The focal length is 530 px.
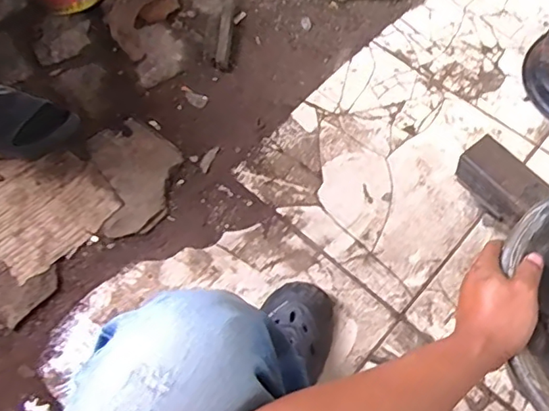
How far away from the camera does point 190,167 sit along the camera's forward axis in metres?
0.990

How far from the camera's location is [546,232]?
1.645 ft

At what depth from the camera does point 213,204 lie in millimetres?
953

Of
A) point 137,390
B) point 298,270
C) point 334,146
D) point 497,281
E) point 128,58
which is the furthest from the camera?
point 128,58

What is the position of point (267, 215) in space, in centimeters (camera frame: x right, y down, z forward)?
(-0.6, 1.4, 92.3)

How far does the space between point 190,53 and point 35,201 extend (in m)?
0.392

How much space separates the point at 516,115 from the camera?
3.026ft

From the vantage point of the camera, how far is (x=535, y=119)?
2.980 ft

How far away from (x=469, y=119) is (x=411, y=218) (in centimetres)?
24.2

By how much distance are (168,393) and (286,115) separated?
73.4 centimetres

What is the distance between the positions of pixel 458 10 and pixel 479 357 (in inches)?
34.54

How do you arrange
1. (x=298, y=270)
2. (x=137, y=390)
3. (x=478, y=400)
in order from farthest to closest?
(x=298, y=270) → (x=478, y=400) → (x=137, y=390)

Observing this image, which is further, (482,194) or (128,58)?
(128,58)

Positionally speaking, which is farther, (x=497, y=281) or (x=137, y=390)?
(x=497, y=281)

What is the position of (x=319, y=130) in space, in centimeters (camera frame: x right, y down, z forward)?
(8.6, -14.2, 98.0)

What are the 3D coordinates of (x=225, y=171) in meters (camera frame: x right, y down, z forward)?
(-0.082, -0.064, 0.980)

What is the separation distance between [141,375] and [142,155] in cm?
70.0

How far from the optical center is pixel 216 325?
0.369 m

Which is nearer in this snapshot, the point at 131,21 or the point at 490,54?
the point at 490,54

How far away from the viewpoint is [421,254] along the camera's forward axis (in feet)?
2.753

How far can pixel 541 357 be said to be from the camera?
1.514 ft

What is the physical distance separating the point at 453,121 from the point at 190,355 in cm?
75.3

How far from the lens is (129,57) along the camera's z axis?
43.09 inches
